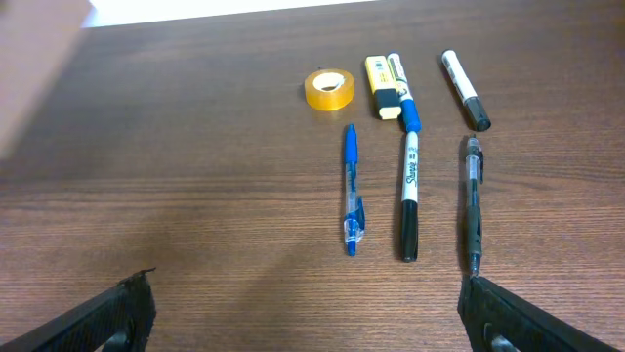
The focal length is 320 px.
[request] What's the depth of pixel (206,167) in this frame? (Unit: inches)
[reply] 12.1 inches from the camera.
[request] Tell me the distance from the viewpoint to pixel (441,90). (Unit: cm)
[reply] 35.8 centimetres, roughly.
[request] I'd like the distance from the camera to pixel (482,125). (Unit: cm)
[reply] Pixel (482,125) sits about 30.4 centimetres away.
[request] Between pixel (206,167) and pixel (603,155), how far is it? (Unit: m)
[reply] Close to 0.360 metres.
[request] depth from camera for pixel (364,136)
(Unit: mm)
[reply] That's 318 millimetres.
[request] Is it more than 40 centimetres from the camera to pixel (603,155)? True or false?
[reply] False
